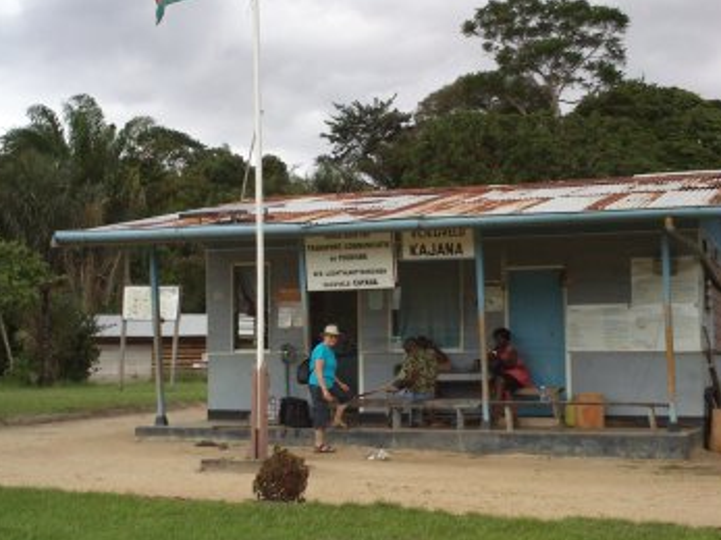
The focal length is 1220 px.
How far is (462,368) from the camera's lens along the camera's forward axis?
1632cm

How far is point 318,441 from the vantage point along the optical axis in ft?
47.7

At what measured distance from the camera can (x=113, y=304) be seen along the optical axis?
4307 centimetres

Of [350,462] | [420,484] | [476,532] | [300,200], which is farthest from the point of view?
[300,200]

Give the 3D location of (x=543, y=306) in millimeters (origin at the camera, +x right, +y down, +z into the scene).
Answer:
(2400, 477, 16100)

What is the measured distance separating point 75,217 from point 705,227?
27.0m

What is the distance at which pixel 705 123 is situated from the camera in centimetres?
4556

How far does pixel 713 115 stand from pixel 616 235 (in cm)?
3253

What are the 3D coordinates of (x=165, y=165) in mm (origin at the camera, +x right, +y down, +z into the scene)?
(-8767, -4711, 54200)

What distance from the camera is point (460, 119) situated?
1618 inches

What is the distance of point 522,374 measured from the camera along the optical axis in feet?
50.8

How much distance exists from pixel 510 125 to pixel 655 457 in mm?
27836

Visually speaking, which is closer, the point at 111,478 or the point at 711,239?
the point at 111,478

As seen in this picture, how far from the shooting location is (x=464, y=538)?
305 inches

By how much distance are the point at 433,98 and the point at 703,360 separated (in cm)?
3720

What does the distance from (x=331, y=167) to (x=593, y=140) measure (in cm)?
1083

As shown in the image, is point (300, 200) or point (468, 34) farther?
point (468, 34)

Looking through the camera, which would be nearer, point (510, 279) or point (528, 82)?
point (510, 279)

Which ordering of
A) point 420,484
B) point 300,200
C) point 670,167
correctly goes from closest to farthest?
point 420,484 → point 300,200 → point 670,167

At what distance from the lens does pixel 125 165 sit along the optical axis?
42.8 meters

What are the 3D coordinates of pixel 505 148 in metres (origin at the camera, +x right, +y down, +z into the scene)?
(4.73, -3.97, 39.84)

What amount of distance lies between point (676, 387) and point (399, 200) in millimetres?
5334

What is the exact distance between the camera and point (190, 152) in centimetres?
5679
